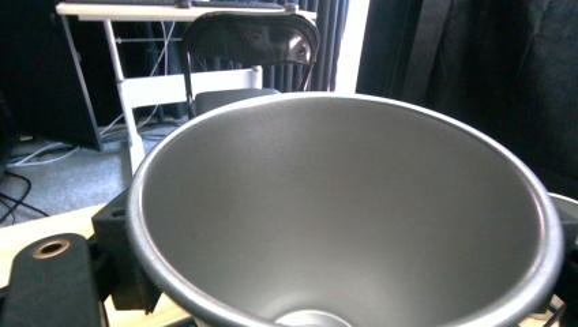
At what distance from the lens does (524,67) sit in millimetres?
1001

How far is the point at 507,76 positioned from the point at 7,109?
228.0 centimetres

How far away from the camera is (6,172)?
1.44m

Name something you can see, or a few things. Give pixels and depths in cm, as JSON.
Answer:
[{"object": "cup", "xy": [341, 205], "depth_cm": 12.5}]

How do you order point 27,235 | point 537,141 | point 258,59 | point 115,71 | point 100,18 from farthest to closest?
1. point 115,71
2. point 100,18
3. point 537,141
4. point 258,59
5. point 27,235

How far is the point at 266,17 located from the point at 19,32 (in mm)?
1138

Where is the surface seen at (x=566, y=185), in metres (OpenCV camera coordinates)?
(0.884, 0.071, 0.937)

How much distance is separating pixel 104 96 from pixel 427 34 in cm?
168.7

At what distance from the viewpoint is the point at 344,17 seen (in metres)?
2.00

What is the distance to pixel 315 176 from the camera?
0.402ft

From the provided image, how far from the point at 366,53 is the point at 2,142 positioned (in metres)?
1.83

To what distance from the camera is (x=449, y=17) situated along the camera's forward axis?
1.20 metres

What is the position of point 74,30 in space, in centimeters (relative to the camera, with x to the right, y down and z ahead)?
(-107.1, -66.4, 146.2)

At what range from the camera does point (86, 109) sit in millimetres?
1312

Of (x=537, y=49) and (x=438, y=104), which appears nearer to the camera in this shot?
(x=537, y=49)

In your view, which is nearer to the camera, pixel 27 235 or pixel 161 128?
pixel 27 235

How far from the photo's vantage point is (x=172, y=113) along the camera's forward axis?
1.98 m

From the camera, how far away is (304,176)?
122 millimetres
